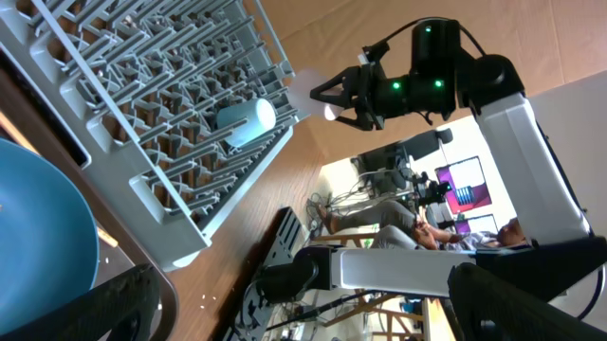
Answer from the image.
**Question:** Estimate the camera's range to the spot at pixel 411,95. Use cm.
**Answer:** 44.2 cm

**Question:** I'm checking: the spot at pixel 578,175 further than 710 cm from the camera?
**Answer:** Nope

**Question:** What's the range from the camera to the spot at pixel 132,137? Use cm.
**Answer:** 30.6 cm

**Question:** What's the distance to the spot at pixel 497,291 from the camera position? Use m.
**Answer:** 0.075 m

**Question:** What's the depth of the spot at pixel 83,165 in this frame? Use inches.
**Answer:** 13.1 in

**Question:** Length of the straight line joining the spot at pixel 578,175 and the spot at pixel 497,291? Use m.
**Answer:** 3.814 m

